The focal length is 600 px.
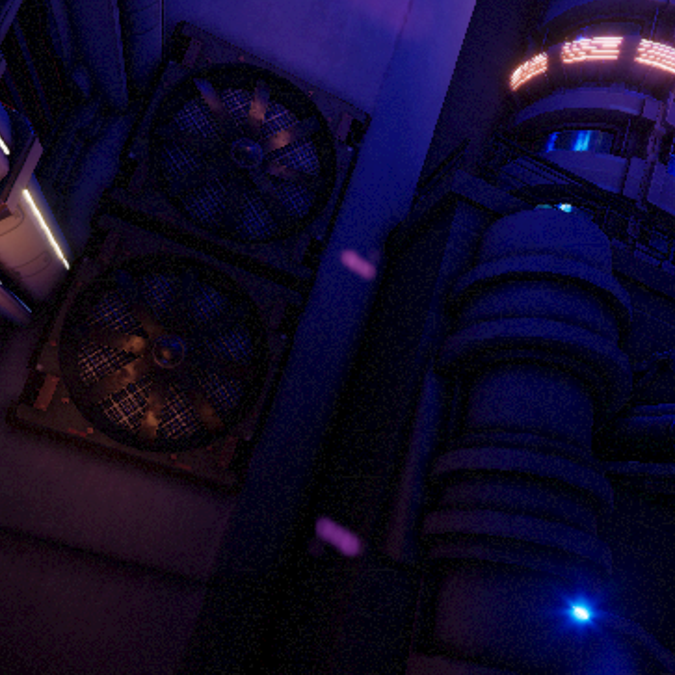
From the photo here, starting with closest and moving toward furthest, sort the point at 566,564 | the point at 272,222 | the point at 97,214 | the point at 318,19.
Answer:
1. the point at 566,564
2. the point at 97,214
3. the point at 272,222
4. the point at 318,19

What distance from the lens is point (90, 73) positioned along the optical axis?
37.4ft

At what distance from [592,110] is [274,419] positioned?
16.0 metres

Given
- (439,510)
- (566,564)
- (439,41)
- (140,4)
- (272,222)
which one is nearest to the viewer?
(566,564)

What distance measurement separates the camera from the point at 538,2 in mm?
24846

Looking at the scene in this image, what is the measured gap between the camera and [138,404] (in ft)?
36.5

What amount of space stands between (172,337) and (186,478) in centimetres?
263

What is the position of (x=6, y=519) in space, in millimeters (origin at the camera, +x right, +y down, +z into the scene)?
(-5959, 3320, 10620)

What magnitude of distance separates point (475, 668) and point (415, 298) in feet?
23.9

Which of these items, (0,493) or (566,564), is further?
(0,493)

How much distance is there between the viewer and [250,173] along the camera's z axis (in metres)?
12.1

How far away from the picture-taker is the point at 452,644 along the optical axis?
7.85m

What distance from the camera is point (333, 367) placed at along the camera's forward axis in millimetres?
14433

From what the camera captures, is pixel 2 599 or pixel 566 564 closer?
pixel 566 564

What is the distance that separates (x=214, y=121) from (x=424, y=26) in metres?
6.76

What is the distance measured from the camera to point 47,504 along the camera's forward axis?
10834mm

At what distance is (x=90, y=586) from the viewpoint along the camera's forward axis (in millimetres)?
10771

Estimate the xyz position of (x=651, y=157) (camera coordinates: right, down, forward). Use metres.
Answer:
(10.32, -5.83, 19.82)

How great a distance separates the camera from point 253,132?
12.5 m

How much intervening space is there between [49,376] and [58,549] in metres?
3.25

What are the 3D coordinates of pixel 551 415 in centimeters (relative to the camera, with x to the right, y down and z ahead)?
(335, 125, 919)

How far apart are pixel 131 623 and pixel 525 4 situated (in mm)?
26310

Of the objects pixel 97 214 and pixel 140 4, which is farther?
pixel 97 214
